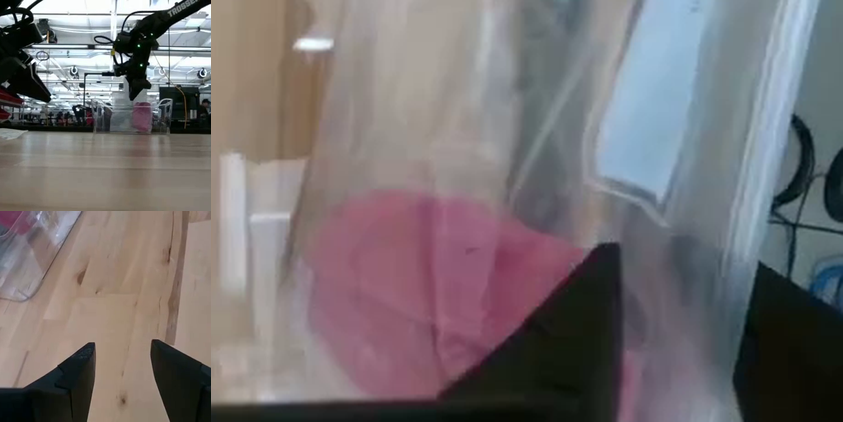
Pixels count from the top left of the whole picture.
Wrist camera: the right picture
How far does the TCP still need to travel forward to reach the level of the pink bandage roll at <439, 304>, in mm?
52
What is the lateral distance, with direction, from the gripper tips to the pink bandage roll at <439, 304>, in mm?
left: 62
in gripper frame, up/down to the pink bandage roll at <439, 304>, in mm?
down: 42
